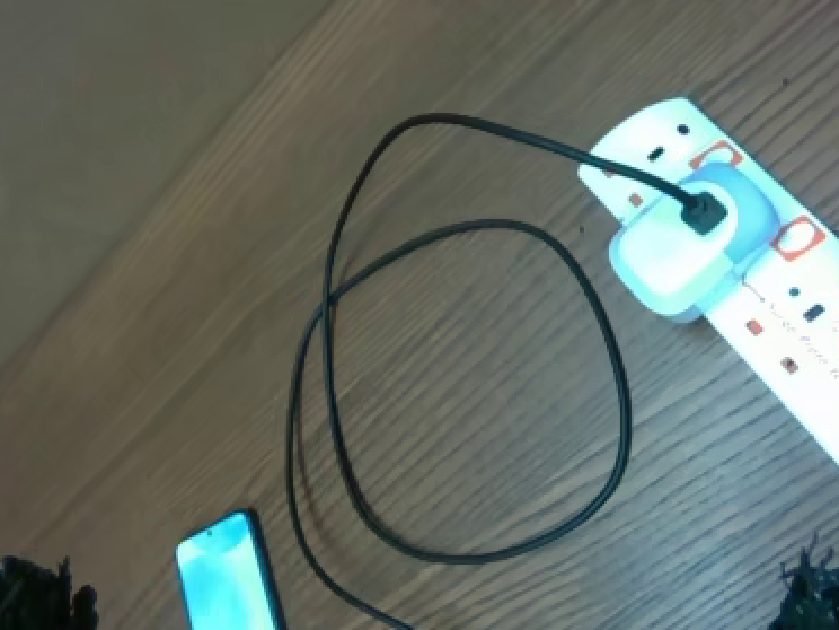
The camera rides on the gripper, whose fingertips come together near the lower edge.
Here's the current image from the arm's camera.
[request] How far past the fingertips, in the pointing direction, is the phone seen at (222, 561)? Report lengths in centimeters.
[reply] ~31.0 cm
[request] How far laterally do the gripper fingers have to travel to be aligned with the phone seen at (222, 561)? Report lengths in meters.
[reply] 0.141 m left
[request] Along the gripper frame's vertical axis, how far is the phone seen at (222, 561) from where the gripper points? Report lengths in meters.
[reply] 0.271 m down
